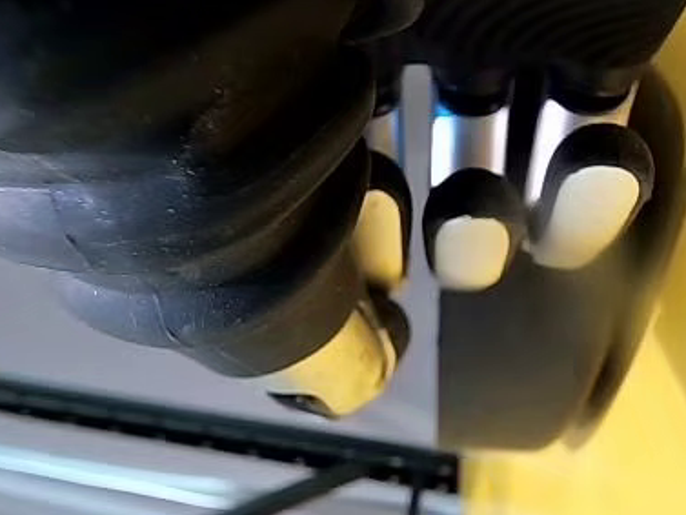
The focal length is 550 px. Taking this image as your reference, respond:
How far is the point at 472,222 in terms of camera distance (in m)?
0.114

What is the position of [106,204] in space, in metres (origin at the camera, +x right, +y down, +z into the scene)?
(-0.024, -0.005, 0.058)

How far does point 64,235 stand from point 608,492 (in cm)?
17.3

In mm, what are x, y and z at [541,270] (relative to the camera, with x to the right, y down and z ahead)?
(54, 4, 146)

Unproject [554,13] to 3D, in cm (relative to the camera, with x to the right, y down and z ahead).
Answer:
(3.1, -3.5, 7.9)

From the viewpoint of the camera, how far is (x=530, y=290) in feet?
0.494

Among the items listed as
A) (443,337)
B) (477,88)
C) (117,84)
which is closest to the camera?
(117,84)

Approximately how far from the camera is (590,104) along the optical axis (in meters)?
0.102

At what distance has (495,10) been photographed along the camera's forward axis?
7.9 cm

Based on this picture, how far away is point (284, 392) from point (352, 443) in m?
0.614

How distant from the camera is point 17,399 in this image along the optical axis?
83.4cm

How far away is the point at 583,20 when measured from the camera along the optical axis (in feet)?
0.265

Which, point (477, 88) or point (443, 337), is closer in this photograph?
point (477, 88)

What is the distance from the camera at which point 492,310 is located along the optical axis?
0.155 metres

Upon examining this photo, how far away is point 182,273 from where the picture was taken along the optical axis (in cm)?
6.6

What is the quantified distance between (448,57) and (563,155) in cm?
3.3

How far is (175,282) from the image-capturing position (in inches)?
2.71

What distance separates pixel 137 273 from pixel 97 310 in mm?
15

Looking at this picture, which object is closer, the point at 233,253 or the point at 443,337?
the point at 233,253

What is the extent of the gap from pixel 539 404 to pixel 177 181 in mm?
154

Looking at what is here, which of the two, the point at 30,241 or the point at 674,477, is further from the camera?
the point at 674,477

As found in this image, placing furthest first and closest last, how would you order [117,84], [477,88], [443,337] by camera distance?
1. [443,337]
2. [477,88]
3. [117,84]
